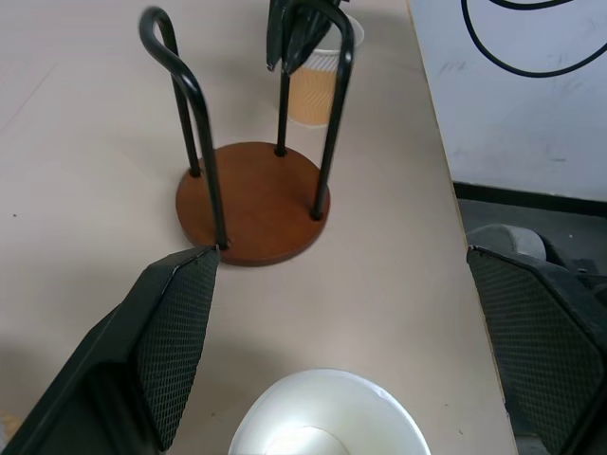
point <203, 327> vs point <256, 230>, which is further away

point <256, 230>

Find the depth of point <489, 316>. Report lengths in centimetres. Digits only.

9.2

Need depth of point <288, 23> from the camera. Report lengths in centimetres. Digits only.

19.0

What's nearer the camera in this picture, point <313, 261> or point <513, 229>?

point <313, 261>

Compute the depth of point <450, 231> in camera coordinates. Report lengths in centimetres. Digits only.

29.9

